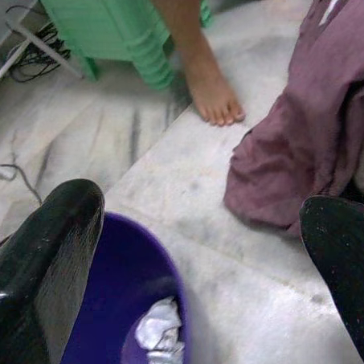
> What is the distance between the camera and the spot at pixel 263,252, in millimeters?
593 millimeters.
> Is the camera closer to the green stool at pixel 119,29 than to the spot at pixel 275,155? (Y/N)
N.
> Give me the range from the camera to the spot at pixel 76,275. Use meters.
0.079 meters.
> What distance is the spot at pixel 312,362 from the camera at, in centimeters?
48.8 centimeters.
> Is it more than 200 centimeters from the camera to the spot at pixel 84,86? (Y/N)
N.
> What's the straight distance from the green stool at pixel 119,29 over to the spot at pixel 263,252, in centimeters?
61.8 centimeters.
